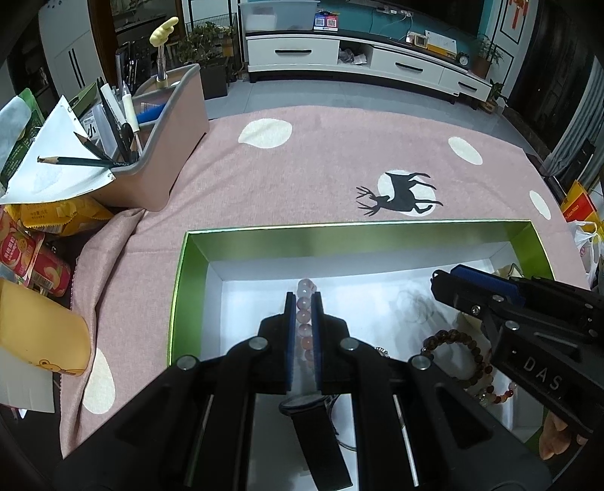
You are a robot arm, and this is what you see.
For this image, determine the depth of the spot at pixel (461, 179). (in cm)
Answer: Estimated at 25.8 centimetres.
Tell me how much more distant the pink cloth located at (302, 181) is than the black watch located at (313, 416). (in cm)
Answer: 14.0 centimetres more distance.
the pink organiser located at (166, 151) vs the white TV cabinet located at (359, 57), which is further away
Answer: Probably the white TV cabinet.
